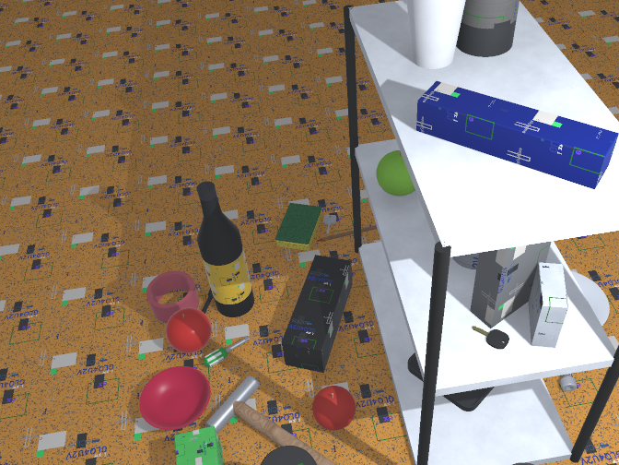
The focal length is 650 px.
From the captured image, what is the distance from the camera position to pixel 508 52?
2.784 feet

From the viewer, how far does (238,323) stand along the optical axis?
1241mm

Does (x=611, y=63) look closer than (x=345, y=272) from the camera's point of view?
No

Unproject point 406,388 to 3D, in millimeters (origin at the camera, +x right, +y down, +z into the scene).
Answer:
(165, 265, 1094)

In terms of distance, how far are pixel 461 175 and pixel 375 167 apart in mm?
428

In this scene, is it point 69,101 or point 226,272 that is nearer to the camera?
point 226,272

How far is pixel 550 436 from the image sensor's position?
101.3 centimetres

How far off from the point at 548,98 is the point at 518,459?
55.7 cm

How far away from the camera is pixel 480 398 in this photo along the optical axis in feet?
3.501

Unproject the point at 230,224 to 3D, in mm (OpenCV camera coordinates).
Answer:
(-137, -14, 1127)

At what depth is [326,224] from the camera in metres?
1.410

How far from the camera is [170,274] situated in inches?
50.41

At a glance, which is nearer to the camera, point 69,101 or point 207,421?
point 207,421

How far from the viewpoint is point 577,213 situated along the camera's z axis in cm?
63.2

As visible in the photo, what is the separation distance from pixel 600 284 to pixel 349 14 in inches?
27.85

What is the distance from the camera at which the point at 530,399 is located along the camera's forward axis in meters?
1.062

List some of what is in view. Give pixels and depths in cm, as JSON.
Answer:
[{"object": "box", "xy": [517, 133], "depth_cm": 66.5}, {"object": "sponge", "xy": [298, 226], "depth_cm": 137.7}, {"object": "screwdriver", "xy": [221, 353], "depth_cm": 117.2}, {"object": "bowl", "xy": [175, 398], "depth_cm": 113.3}]

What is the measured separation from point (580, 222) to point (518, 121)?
126 millimetres
